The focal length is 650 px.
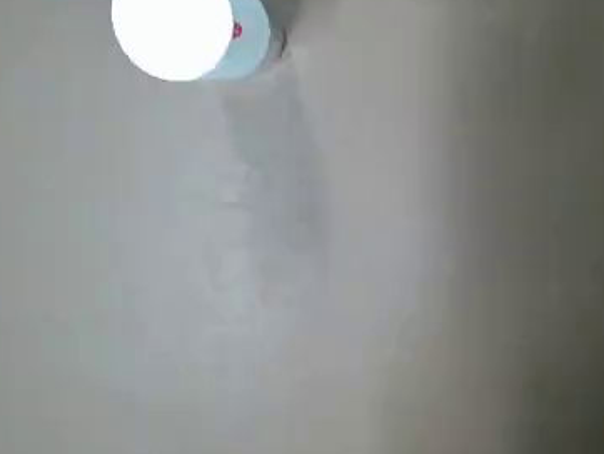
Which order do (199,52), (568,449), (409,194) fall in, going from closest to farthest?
(199,52) → (409,194) → (568,449)

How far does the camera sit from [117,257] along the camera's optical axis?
21.87 inches

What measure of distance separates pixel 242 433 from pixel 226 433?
15 millimetres

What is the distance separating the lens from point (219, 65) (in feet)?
1.126

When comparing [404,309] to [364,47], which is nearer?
[364,47]

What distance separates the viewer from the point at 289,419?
0.574 metres

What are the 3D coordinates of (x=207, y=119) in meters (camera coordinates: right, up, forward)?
(-0.071, 0.082, 0.521)

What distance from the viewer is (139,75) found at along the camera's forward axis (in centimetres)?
51.9

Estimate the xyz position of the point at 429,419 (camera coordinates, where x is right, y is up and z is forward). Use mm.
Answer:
(113, -172, 559)

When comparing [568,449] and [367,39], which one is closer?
[367,39]

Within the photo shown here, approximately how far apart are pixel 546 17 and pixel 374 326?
0.280m

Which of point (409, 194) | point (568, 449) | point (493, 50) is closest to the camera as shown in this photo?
point (493, 50)

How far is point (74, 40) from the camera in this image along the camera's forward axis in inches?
20.42

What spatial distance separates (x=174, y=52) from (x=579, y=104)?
0.314m

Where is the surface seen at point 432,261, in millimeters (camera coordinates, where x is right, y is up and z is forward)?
(108, -28, 526)

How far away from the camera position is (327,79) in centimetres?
50.2

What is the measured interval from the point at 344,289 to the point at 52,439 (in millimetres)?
300

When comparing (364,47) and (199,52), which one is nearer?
(199,52)

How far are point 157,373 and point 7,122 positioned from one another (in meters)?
0.233

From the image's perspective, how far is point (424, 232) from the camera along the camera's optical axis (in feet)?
1.710

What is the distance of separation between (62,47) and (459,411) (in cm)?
43.5

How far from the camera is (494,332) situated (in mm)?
534

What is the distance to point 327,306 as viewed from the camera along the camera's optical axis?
54.5cm
